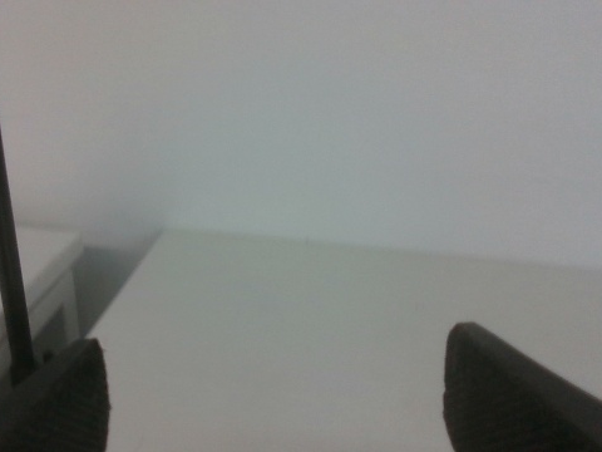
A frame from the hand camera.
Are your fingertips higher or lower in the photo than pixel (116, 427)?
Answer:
Higher.
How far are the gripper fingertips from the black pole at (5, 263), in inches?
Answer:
~15.7 inches.
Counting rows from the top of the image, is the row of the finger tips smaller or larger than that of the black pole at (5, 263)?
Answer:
Larger.
